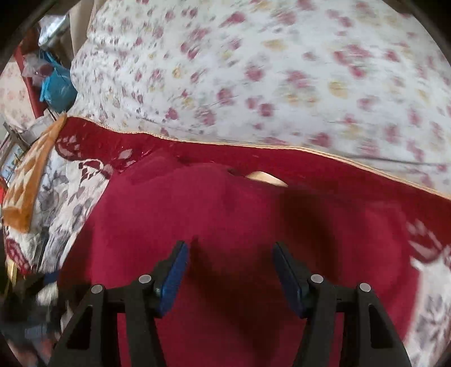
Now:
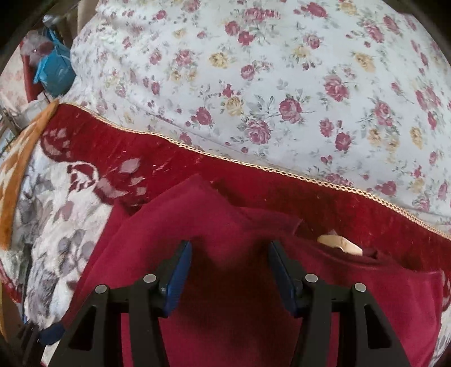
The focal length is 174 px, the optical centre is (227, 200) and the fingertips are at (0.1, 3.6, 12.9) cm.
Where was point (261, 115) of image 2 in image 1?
[207, 105]
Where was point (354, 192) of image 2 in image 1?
[292, 149]
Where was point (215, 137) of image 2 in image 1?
[181, 127]
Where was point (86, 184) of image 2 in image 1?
[94, 173]
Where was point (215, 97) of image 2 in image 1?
[177, 99]
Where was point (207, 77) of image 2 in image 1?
[171, 86]
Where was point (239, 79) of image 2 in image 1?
[190, 84]
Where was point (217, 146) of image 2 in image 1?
[184, 133]
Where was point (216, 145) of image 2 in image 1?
[184, 132]
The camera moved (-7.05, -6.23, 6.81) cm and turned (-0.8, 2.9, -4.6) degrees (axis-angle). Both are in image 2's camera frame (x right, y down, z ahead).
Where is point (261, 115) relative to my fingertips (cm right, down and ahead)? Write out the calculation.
Match in image 1: (207, 105)
Lens distortion: too large to triangulate
Depth ≈ 17.6 cm
Right of the camera ≈ 3.9 cm
Down from the camera ≈ -9.6 cm
From the fingertips = (right, down, depth) − fingertips = (3.9, -9.6, 17.6) − (0.1, 3.6, 12.9) = (3.8, -13.2, 4.7) cm
Between the fingers? no
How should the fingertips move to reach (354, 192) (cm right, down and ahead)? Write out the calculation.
Match in image 1: (292, 149)
Lens distortion: too large to triangulate
Depth ≈ 17.0 cm
Right of the camera ≈ 15.5 cm
Down from the camera ≈ -0.9 cm
From the fingertips = (right, down, depth) − fingertips = (15.5, -0.9, 17.0) − (0.1, 3.6, 12.9) = (15.4, -4.5, 4.1) cm
Between the fingers? no
